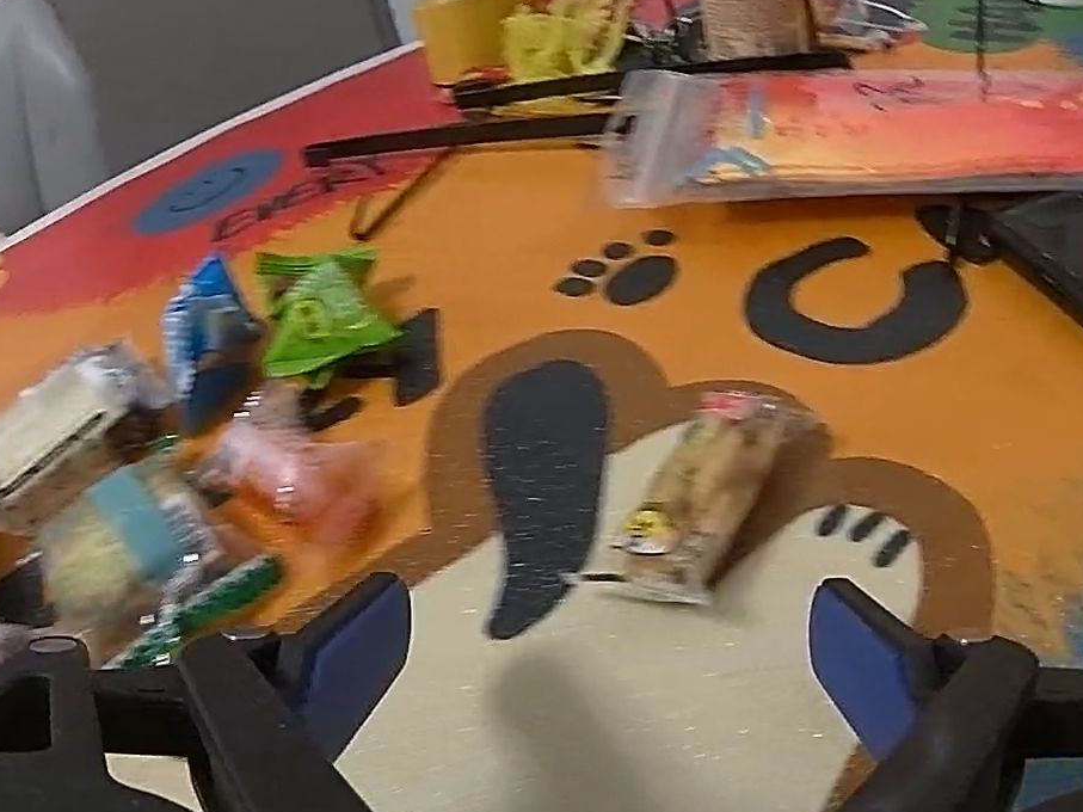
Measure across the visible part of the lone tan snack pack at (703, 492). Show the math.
Actual size ≈ 2.2 cm
Edge pixels: (661, 465), (746, 521)
Size in the image = sqrt((746 - 661)^2 + (521 - 465)^2) = 102 px
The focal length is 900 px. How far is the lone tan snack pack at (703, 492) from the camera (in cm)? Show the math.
Depth = focal length * actual size / size in the image = 900 * 2.2 / 102 = 19.4 cm
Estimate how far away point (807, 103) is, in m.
0.325
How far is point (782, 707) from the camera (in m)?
0.163
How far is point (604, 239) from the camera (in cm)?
31.9
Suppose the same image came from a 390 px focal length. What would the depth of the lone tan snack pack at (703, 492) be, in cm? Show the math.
Depth = focal length * actual size / size in the image = 390 * 2.2 / 102 = 8.4 cm
